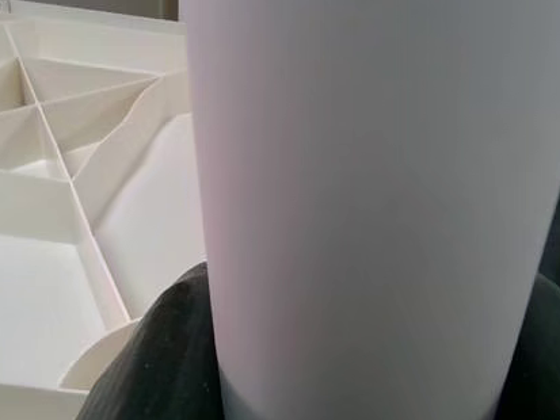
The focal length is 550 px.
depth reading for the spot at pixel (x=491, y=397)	59 mm
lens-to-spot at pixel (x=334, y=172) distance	50 mm
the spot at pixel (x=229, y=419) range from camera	65 mm
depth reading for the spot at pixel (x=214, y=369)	64 mm
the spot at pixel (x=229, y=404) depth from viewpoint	64 mm
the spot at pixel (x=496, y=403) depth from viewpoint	61 mm
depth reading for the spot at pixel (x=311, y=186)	51 mm
